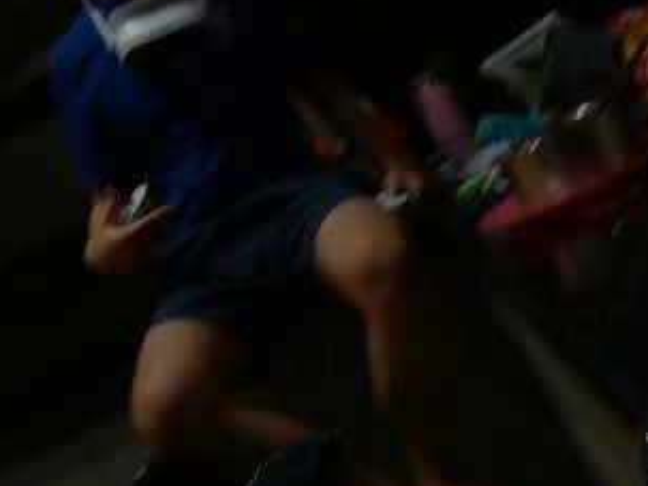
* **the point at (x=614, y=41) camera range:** 37.1 inches.
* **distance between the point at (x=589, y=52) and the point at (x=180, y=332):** 25.9 inches.
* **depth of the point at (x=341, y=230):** 46.2 inches.
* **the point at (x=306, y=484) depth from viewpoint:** 3.7 inches.
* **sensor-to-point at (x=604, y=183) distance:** 30.6 inches.
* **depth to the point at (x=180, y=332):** 48.5 inches.
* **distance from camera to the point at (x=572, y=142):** 32.0 inches.
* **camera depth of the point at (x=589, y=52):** 36.6 inches.
